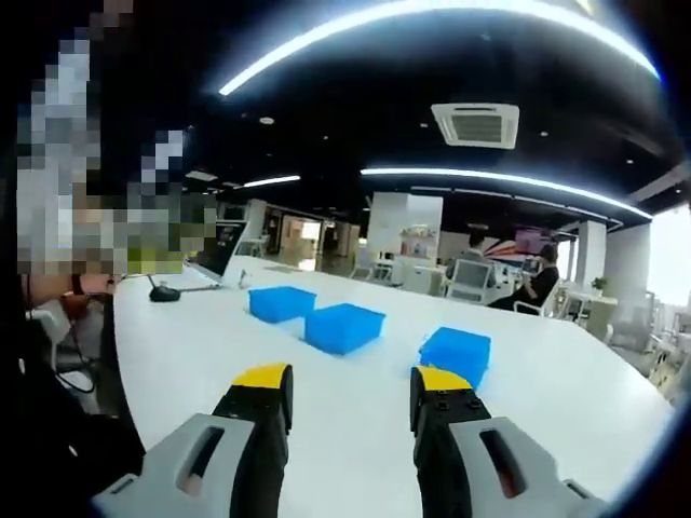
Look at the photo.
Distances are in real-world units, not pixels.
Going straight from point x=219, y=195 to point x=504, y=300 covers 5.75m.
Of point x=504, y=300 and point x=272, y=420, the shallower in depth is point x=272, y=420.
The camera depth at point x=219, y=195 is 4.54m.
Of point x=517, y=203 and point x=527, y=151, the one farther from the camera is point x=517, y=203.
The z-distance from the camera to point x=482, y=172 is 3.18m.
Between point x=272, y=420 and point x=310, y=75, the distance is 2.68m.
Measured from the camera, point x=310, y=75 is 1.77m away.
The distance separating point x=517, y=203 and point x=527, y=151 is roughly 2.20m.
